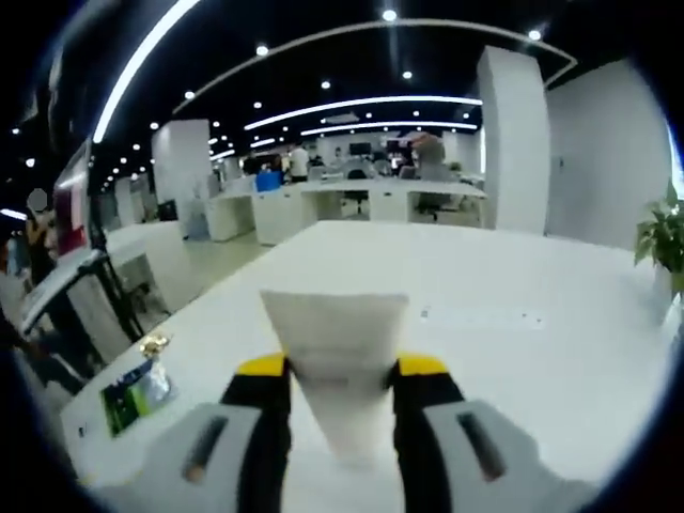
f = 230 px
Point <363, 223> appears at a camera distance of 3.0 ft.
Given point <346, 140> and point <465, 331>, the farther one from the lens is point <346, 140>.
The range from the camera to point <171, 129> is 9.0 ft.
The z-distance from the camera to point <484, 309> is 1.1 ft.
The picture puts point <371, 129> at a depth of 15.7 ft.
Point <465, 331> and point <363, 223> are 2.2 ft apart.
Point <453, 189> lies at roughly 6.7 ft from the camera.
